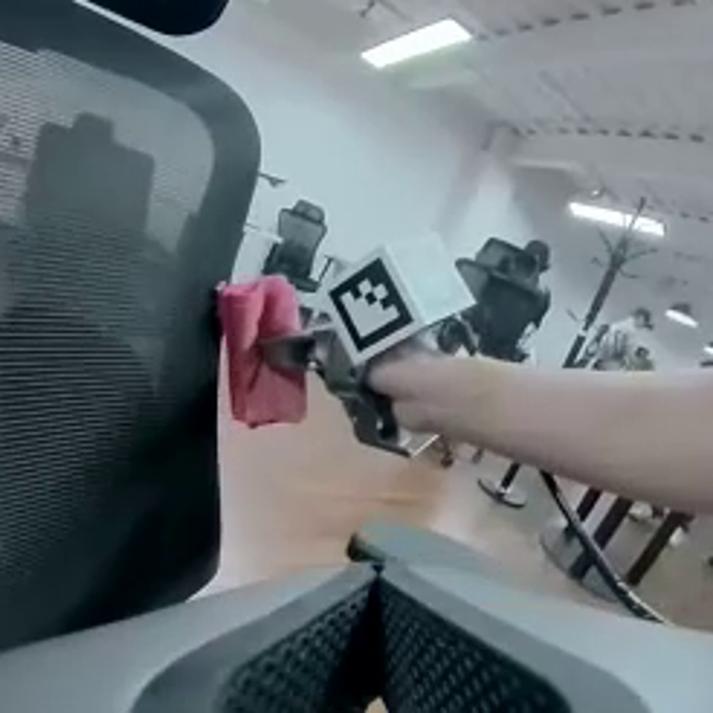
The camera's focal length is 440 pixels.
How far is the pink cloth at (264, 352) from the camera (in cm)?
41.3
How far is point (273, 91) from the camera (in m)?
3.282
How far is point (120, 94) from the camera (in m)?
0.258
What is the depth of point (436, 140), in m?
3.907
